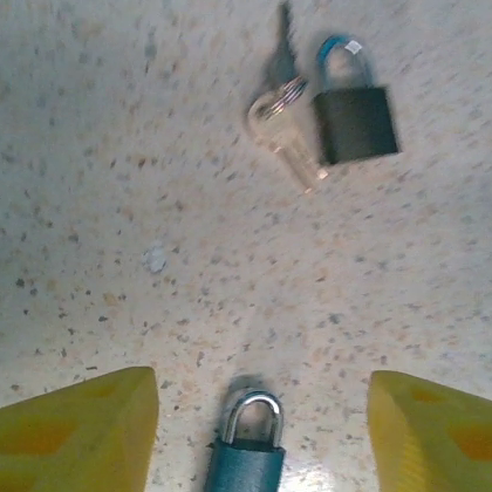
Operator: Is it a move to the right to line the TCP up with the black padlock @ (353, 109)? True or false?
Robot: True.
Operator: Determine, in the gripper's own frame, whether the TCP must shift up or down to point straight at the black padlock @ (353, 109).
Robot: Up.
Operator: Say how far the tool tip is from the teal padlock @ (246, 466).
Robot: 6.8 centimeters.
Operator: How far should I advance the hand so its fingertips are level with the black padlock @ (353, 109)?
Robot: 10.9 centimeters.
